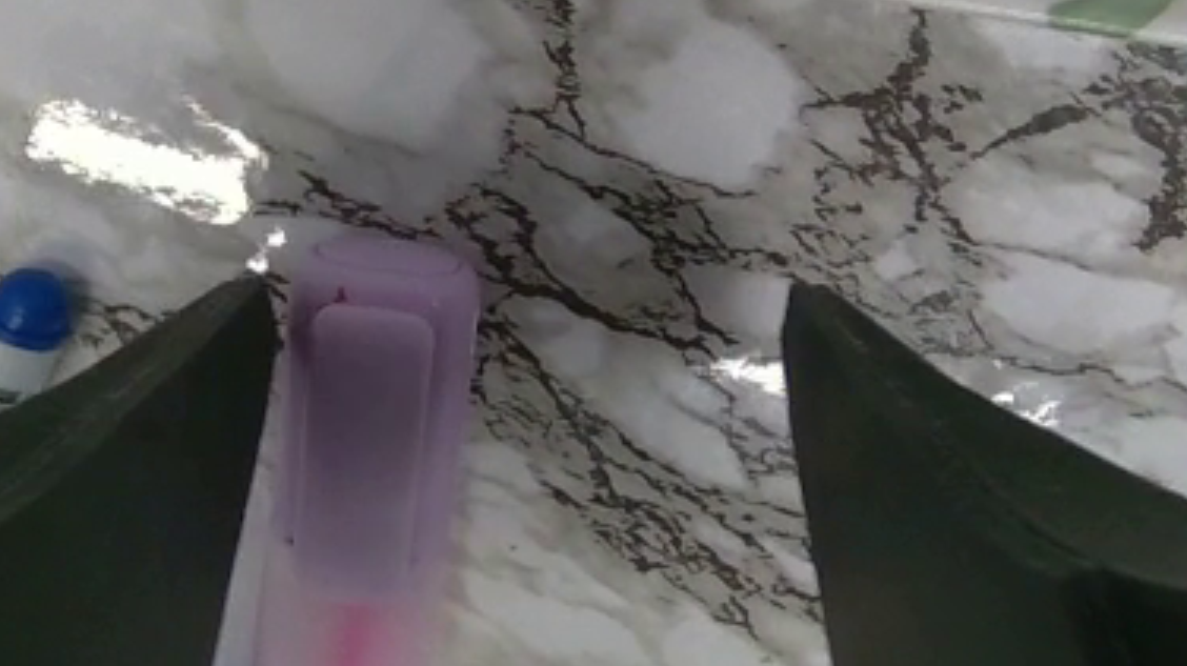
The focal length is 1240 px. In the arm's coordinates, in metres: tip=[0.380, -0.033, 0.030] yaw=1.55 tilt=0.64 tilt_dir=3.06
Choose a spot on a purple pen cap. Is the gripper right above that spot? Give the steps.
Purple pen cap: at (386, 314)
Spot straight below the gripper: (526, 275)
Gap right in the picture ≈ -0.017 m
Gap up in the picture ≈ -0.001 m
Picture right, in the arm's axes = (cos(yaw), sin(yaw)) = (cos(1.55), sin(1.55)) = (0.021, 1.000)
Picture up, in the arm's axes = (-sin(yaw), cos(yaw)) = (-1.000, 0.021)
Move = gap right × picture right + gap up × picture up = -0.017 × (0.021, 1.000) + (-0.001) × (-1.000, 0.021) = (0.001, -0.017) m
New position = tip + move = (0.380, -0.033) + (0.001, -0.017) = (0.381, -0.050) m
Distance to move = √(0.001² + (-0.017)²) = 0.017 m
Lined up (within 0.02 m)? 0.017 < 0.02, so yes
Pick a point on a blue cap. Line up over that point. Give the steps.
Blue cap: at (26, 307)
Spot straight below the gripper: (526, 275)
Gap right in the picture ≈ -0.062 m
Gap up in the picture ≈ 0.000 m
Picture right, in the arm's axes = (cos(yaw), sin(yaw)) = (cos(1.55), sin(1.55)) = (0.021, 1.000)
Picture up, in the arm's axes = (-sin(yaw), cos(yaw)) = (-1.000, 0.021)
Move = gap right × picture right + gap up × picture up = -0.062 × (0.021, 1.000) + 0.000 × (-1.000, 0.021) = (-0.001, -0.062) m
New position = tip + move = (0.380, -0.033) + (-0.001, -0.062) = (0.379, -0.095) m
Distance to move = √((-0.001)² + (-0.062)²) = 0.062 m
Already lined up (within 0.02 m)? 0.062 ≥ 0.02, so no
